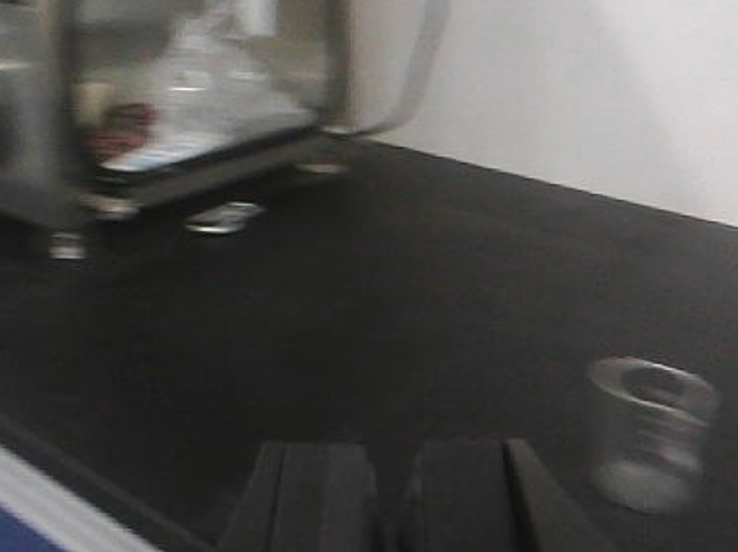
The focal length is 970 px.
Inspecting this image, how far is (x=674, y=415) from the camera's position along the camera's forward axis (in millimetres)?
549

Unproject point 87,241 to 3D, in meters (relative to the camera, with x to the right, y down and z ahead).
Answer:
(-0.268, -0.033, 0.928)

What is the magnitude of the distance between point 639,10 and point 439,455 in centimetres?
103.2

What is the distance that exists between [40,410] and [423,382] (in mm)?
270

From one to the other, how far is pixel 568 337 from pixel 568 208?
0.34 m

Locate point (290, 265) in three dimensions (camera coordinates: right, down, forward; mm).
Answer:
(-74, -10, 920)

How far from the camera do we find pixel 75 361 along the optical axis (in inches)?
29.12

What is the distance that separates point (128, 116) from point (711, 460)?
0.60 m

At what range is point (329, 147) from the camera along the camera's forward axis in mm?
1159

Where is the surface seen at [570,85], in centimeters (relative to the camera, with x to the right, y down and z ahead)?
(23.8, -22.6, 113.5)

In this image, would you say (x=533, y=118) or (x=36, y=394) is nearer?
(x=36, y=394)

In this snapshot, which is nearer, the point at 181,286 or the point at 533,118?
the point at 181,286

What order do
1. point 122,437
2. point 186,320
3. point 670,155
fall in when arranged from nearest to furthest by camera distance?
point 122,437, point 186,320, point 670,155

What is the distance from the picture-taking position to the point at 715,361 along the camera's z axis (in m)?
0.75

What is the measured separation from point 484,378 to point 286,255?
29.4 cm

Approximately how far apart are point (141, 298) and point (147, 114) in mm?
201

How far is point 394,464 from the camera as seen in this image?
61.2cm

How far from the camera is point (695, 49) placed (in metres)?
1.03

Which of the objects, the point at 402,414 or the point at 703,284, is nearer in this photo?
the point at 402,414

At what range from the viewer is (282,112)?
42.91 inches

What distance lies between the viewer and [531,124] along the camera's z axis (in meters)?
1.18

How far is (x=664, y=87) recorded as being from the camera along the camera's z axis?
1.06 meters

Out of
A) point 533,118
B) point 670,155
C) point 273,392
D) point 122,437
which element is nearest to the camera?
point 122,437
